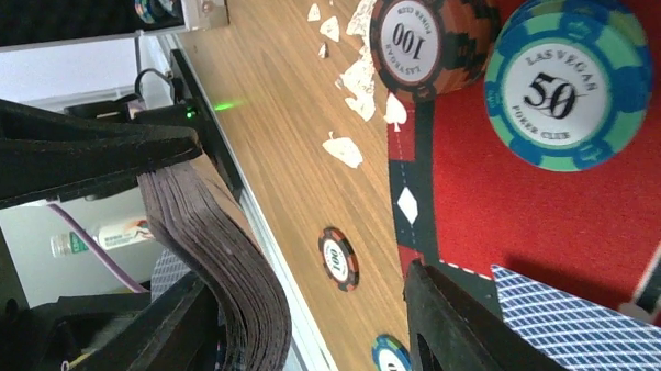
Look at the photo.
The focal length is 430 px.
how much left or right till im lined up with the bent deck at (227, 294)
Use centimeters.
1.7 cm to the left
